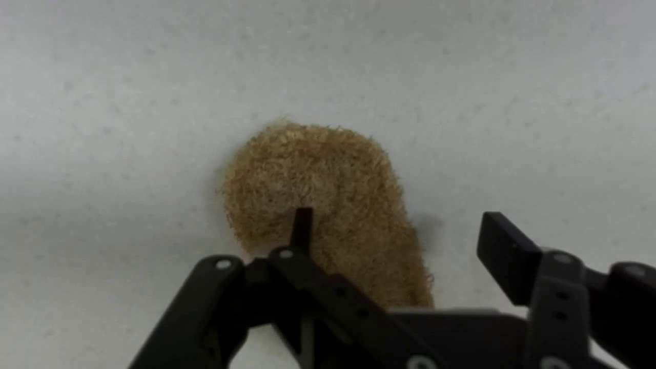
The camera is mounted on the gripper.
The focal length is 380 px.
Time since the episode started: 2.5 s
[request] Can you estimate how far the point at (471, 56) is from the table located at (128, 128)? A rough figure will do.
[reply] 15 cm
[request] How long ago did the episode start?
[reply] The episode started 2.5 s ago.
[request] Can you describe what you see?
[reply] Black gripper fingers are spread over a brown, rough-textured, fibrous piece of material lying on a pale speckled surface.
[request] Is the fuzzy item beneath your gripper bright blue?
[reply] No, it's brown.
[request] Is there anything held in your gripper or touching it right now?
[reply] The gripper is open and doesn't appear to hold anything, though one finger is over the brown fibrous item and may be touching it.
